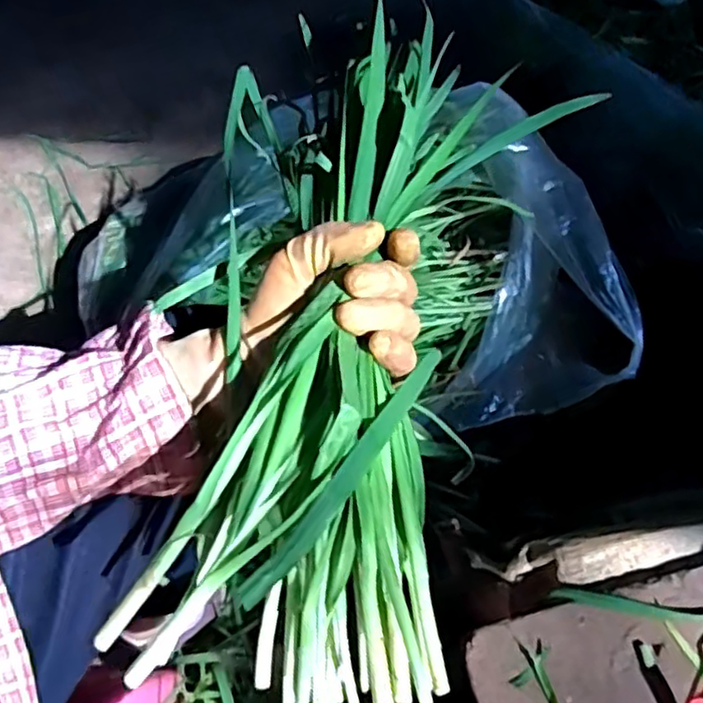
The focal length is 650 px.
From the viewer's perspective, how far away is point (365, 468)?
29.1cm

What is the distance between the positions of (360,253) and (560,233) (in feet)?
1.142

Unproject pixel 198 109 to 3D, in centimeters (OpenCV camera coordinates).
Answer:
(-26.6, -42.1, 109.6)

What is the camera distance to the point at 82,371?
34.3 centimetres

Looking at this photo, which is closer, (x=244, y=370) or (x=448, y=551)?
(x=244, y=370)

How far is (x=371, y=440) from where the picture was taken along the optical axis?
30.0cm

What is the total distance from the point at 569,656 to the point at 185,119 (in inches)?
39.00

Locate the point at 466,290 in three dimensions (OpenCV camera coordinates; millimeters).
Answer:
(118, -65, 677)

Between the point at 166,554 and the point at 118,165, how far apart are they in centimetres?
91.1

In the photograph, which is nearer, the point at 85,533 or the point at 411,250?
the point at 411,250

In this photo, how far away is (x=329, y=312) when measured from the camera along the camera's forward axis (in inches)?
13.20

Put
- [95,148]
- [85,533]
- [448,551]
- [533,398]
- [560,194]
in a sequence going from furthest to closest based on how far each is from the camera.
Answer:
[95,148], [533,398], [560,194], [448,551], [85,533]

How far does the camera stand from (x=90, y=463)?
0.329 meters

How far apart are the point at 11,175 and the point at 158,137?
24.3cm

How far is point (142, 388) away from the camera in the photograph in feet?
1.073

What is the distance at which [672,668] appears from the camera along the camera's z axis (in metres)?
0.425

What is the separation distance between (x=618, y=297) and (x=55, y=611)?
51.6 centimetres

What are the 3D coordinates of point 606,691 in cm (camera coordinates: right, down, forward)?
(15.4, 20.5, 42.1)

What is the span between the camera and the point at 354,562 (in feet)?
0.954

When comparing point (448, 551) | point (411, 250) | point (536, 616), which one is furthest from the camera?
point (448, 551)

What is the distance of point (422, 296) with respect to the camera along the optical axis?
67.7cm

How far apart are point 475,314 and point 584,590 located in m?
0.301

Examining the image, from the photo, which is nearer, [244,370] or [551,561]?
[244,370]
